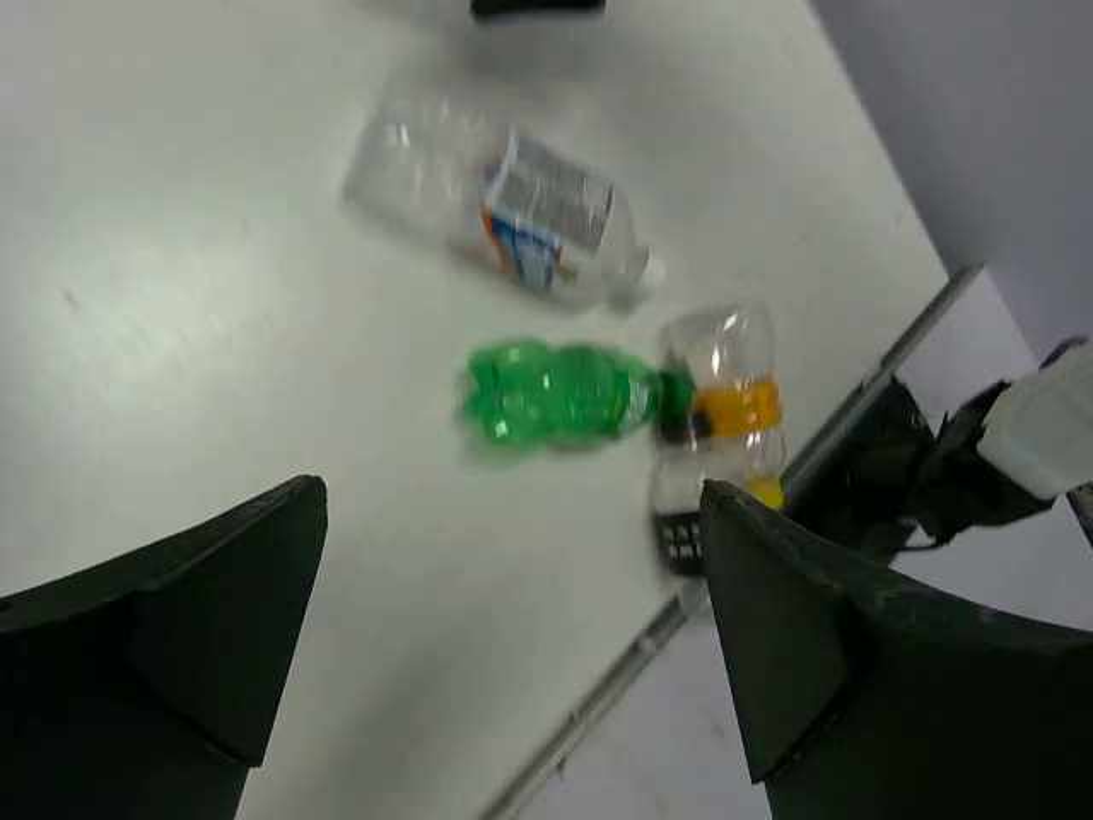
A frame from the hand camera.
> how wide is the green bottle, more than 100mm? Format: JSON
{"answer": false}
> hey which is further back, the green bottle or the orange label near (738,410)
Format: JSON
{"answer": "orange label"}
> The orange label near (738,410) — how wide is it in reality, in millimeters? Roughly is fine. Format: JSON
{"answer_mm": 30}
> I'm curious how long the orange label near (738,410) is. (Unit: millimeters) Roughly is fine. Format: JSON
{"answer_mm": 48}
